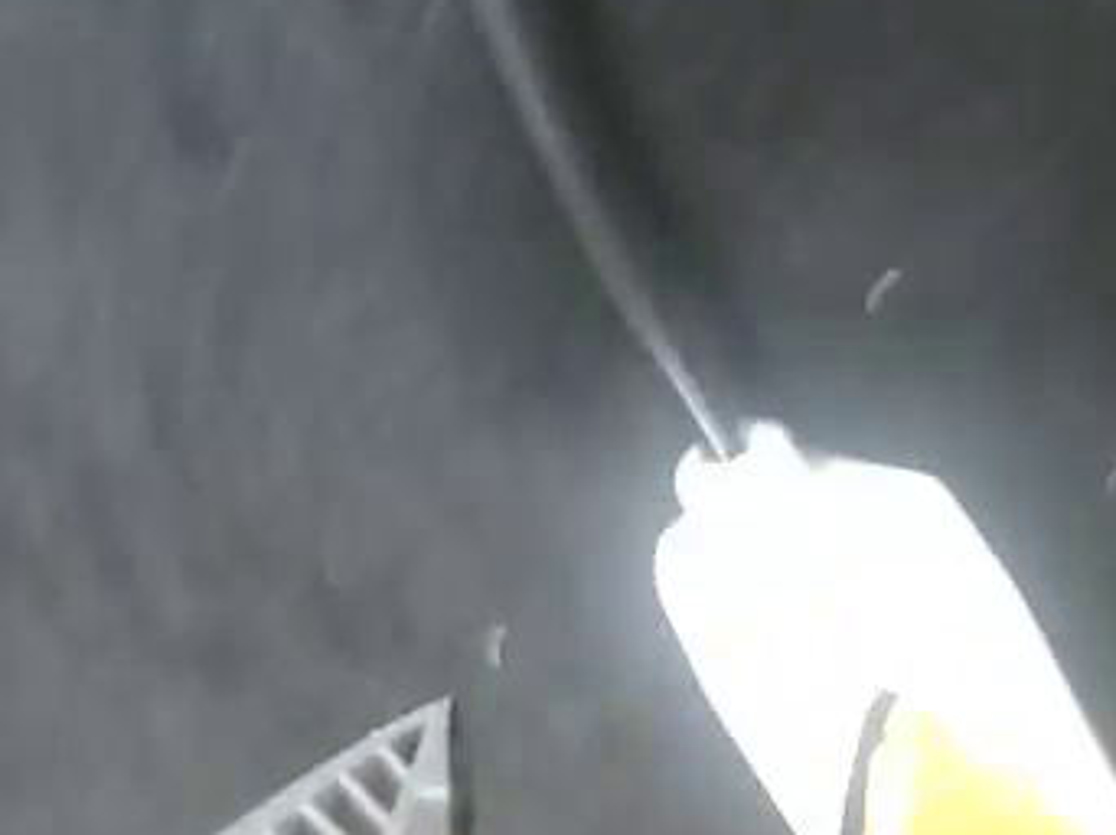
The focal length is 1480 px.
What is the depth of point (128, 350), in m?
0.135
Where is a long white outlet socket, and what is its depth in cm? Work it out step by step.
Pixel: (869, 634)
Opposite edges: (744, 756), (1026, 606)
Size in pixels = √((1026 - 744)² + (756 - 606)²) = 319 px
Physical size ≈ 3.4 cm
Depth = focal length × physical size / size in pixels = 1480 × 3.4 / 319 = 15.8 cm
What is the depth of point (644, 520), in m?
0.147
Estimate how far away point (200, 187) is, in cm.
12.8
